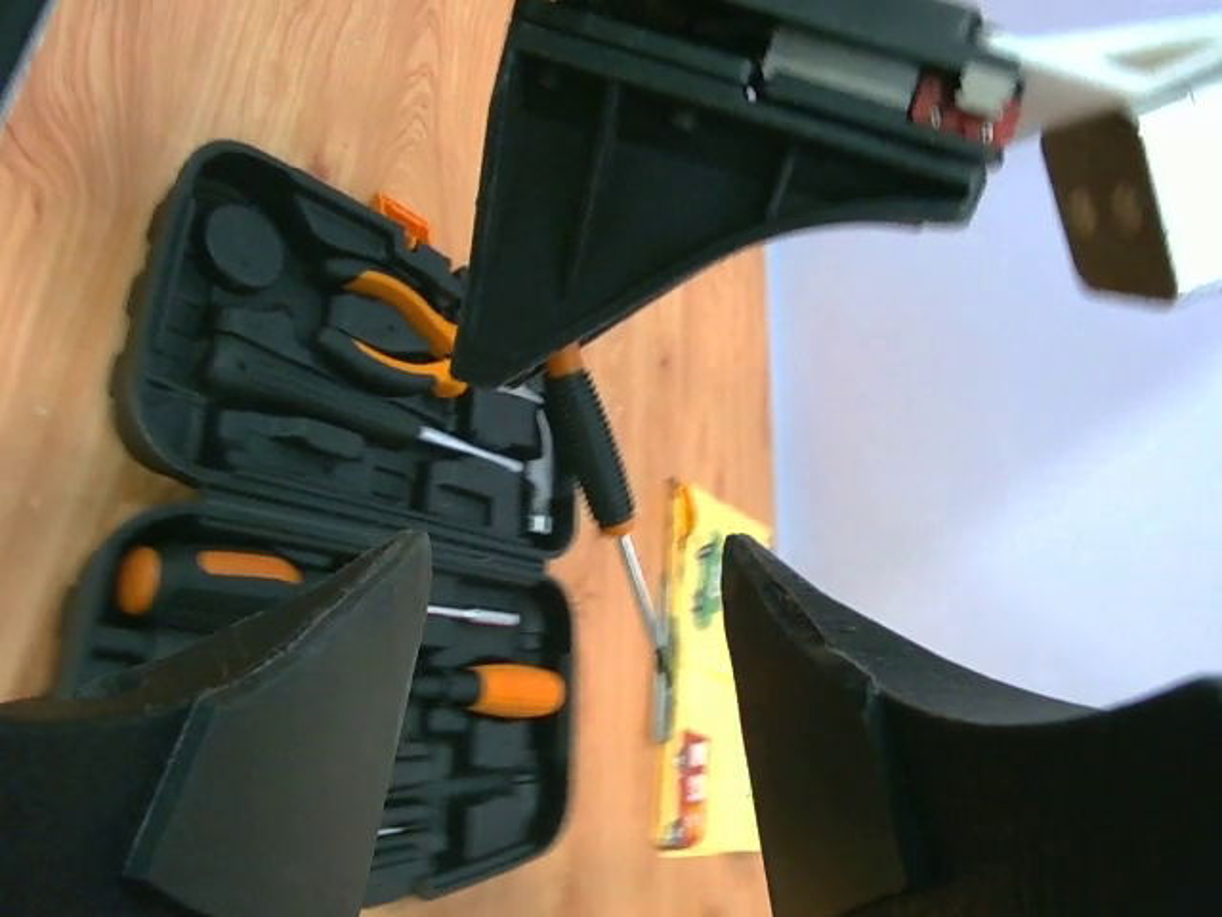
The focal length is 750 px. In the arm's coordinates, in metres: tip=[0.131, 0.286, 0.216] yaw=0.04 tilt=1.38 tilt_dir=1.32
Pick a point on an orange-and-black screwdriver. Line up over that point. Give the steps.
Orange-and-black screwdriver: pixel (499, 688)
Going straight down, the gripper lands at: (127, 617)
Error right in the image ≈ 0.177 m
Error up in the image ≈ -0.014 m
Image right, in the arm's axes = (cos(yaw), sin(yaw)) = (cos(0.04), sin(0.04)) = (0.999, 0.040)
Image up, in the arm's axes = (-sin(yaw), cos(yaw)) = (-0.040, 0.999)
Move = error right · image right + error up · image up = 0.177 · (0.999, 0.040) + (-0.014) · (-0.040, 0.999) = (0.177, -0.007) m
Target = tip + move = (0.131, 0.286) + (0.177, -0.007) = (0.308, 0.279) m
Length of the move = √(0.177² + (-0.007)²) = 0.177 m
Already lined up (within 0.02 m)? 0.177 ≥ 0.02, so no
